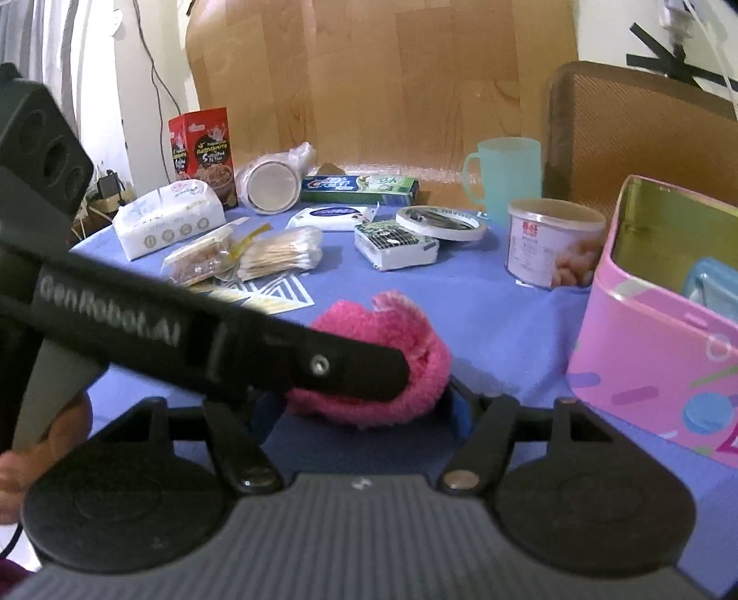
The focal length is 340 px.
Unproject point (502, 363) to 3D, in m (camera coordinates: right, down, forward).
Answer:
(0.075, 0.036, 0.166)

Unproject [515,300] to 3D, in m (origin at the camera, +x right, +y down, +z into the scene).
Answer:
(0.106, 0.004, 0.217)

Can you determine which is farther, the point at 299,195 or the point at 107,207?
the point at 107,207

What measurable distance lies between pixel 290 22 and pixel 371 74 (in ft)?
0.65

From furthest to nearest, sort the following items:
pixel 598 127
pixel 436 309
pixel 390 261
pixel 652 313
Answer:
pixel 598 127 → pixel 390 261 → pixel 436 309 → pixel 652 313

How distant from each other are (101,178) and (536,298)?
2.953ft

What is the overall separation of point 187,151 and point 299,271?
14.07 inches

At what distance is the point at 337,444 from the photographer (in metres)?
0.14

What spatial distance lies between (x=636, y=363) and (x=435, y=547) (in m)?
0.13

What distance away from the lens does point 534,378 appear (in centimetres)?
15.0

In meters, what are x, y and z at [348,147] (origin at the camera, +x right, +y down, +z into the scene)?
(-0.019, -0.249, 0.544)

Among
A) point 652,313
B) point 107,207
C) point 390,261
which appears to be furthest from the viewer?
point 107,207

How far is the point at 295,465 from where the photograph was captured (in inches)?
5.09

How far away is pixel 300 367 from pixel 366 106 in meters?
0.52

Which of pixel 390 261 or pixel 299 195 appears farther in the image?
pixel 299 195

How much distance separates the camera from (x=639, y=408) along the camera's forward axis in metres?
0.11

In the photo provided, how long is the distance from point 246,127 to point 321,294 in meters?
0.54

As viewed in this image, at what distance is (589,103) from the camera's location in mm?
310

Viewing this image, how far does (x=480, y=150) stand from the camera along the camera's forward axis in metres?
0.36

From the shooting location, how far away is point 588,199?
0.36m

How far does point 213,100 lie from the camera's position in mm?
611

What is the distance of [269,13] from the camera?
0.46m

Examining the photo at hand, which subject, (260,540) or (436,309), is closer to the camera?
(260,540)
